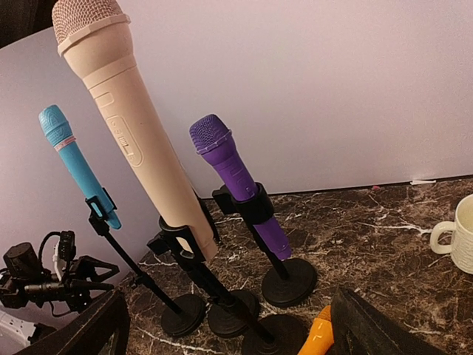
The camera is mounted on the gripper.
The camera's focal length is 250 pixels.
In a mirrored copy of this image, which would be further left, the purple microphone at [211, 136] or the blue microphone at [55, 125]? -> the purple microphone
If a hand at the photo's centre retreats from the orange microphone at [319, 342], does it go left or right? -> left
Once the image is turned upside down by a half-turn rotation, is the orange microphone at [319, 342] on the right or left of the purple microphone at [211, 136]? -> left
